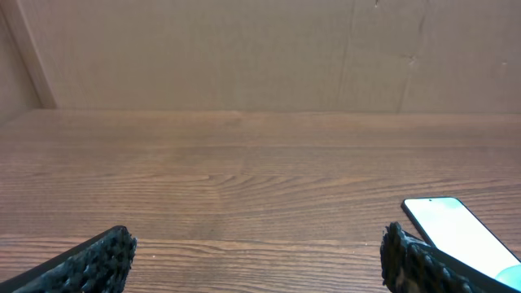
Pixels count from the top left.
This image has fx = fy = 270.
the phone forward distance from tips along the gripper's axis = 16.1 cm
